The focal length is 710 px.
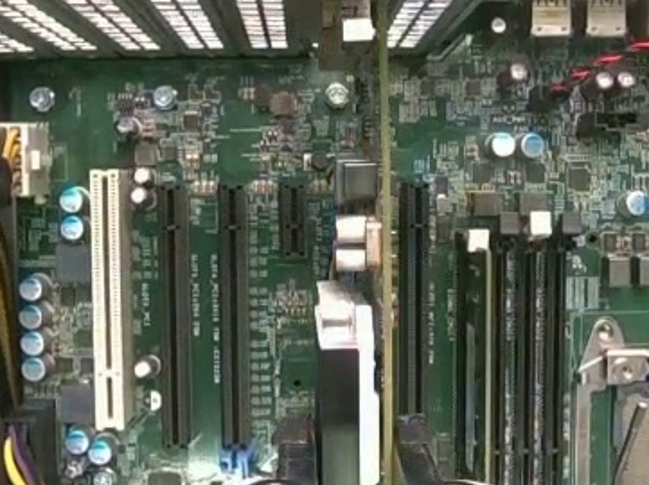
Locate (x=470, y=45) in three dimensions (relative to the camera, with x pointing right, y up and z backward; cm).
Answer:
(5.0, 6.7, -24.0)

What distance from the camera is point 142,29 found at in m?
0.20

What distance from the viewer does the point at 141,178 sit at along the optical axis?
0.752ft

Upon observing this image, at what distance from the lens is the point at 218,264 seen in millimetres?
242

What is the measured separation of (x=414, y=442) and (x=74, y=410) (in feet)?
0.47

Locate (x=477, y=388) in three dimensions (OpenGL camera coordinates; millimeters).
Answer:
(52, -50, -245)

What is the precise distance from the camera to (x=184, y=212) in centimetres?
23.7

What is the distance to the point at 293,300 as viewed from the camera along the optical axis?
0.24 m

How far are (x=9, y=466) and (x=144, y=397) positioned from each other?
0.156 ft

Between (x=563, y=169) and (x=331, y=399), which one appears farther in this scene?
(x=563, y=169)

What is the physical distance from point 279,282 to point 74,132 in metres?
0.09

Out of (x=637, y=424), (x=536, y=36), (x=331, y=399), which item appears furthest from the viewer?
(x=637, y=424)

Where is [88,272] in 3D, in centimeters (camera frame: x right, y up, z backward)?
(-7.9, -1.0, -23.6)

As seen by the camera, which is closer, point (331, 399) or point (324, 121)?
point (331, 399)

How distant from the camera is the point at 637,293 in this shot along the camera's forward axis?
9.75 inches

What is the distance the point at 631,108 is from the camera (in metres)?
0.24

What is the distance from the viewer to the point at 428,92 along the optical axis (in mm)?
240

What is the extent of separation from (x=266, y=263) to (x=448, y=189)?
67mm

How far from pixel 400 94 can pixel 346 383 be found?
0.436 feet

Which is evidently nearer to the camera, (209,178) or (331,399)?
(331,399)

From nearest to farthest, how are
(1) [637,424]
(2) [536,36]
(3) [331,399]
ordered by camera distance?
(3) [331,399] → (2) [536,36] → (1) [637,424]

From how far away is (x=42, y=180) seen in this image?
0.23 meters

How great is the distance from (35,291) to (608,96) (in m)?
0.20
